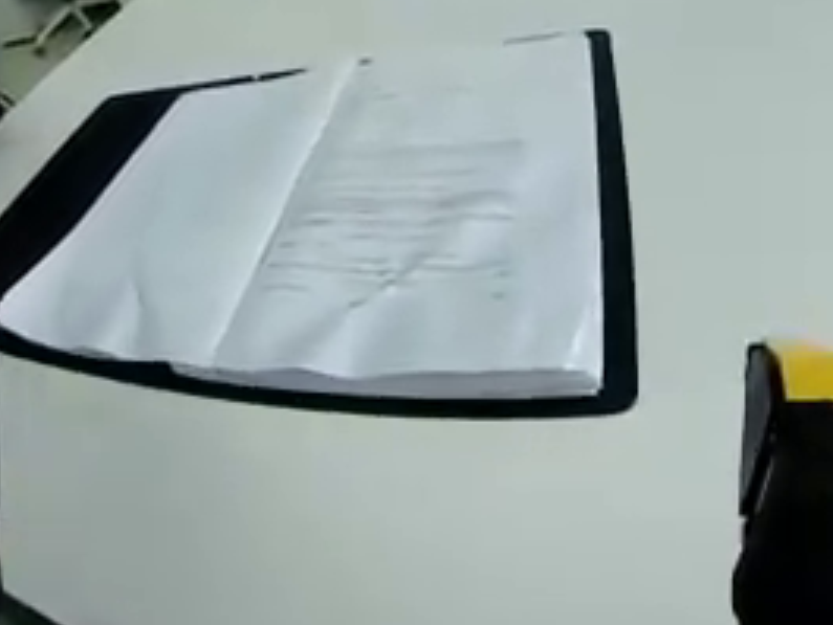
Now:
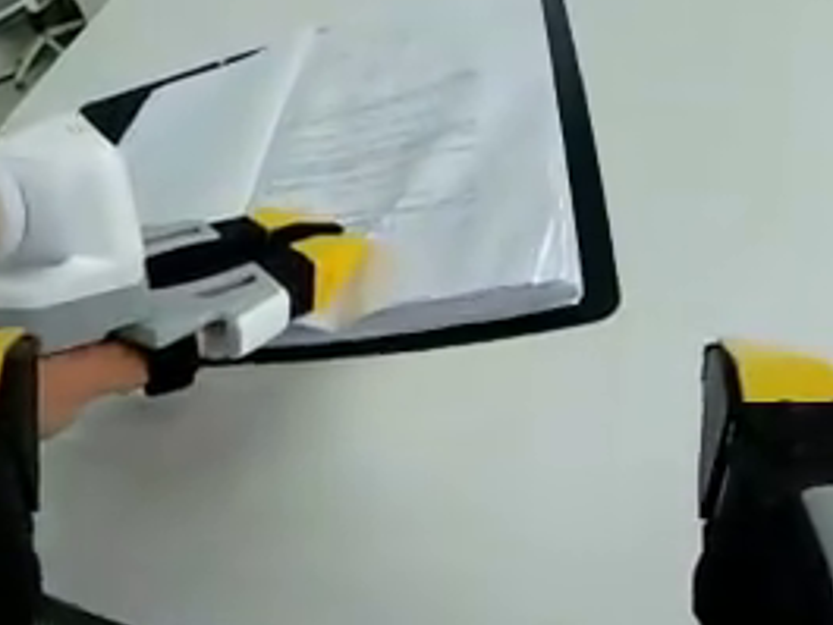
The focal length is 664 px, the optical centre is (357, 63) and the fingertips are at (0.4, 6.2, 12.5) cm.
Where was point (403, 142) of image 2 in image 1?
[439, 197]
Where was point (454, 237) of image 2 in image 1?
[483, 308]
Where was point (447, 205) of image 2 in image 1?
[479, 273]
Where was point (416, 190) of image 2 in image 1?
[448, 251]
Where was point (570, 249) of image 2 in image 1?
[596, 337]
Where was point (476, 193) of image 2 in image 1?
[509, 266]
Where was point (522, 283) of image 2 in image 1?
[549, 368]
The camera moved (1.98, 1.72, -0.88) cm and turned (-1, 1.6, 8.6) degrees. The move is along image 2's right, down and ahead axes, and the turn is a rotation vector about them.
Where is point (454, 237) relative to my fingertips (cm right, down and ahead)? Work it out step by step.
Same point in image 1: (483, 308)
Lens distortion: too large to triangulate
Estimated depth ~ 29.4 cm
Right of the camera ~ 4.4 cm
Down from the camera ~ 7.9 cm
From the fingertips = (right, down, depth) - fingertips = (4.4, 7.9, 29.4) - (0.4, 6.2, 12.5) = (4.0, 1.7, 16.9) cm
Would closing now pinch that exact spot? no
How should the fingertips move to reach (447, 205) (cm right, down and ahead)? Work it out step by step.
Same point in image 1: (479, 273)
Lens distortion: too large to triangulate
Estimated depth ~ 31.5 cm
Right of the camera ~ 4.4 cm
Down from the camera ~ 6.9 cm
From the fingertips = (right, down, depth) - fingertips = (4.4, 6.9, 31.5) - (0.4, 6.2, 12.5) = (4.0, 0.7, 19.0) cm
Would closing now pinch that exact spot? no
